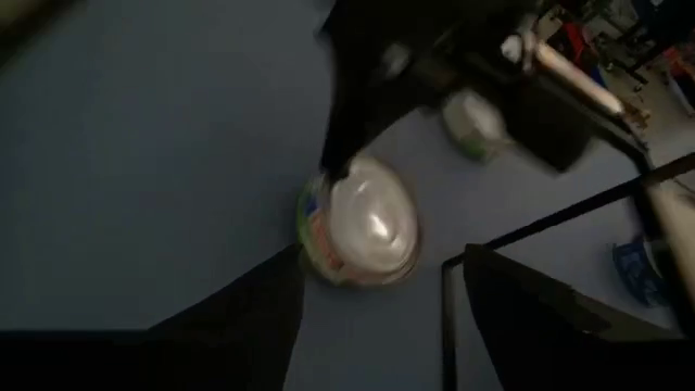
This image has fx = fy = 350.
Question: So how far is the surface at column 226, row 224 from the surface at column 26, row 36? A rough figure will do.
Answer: 6in

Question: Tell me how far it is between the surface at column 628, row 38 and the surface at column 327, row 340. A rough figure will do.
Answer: 197in

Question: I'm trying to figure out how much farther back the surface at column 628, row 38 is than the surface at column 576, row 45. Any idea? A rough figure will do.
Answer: 50in

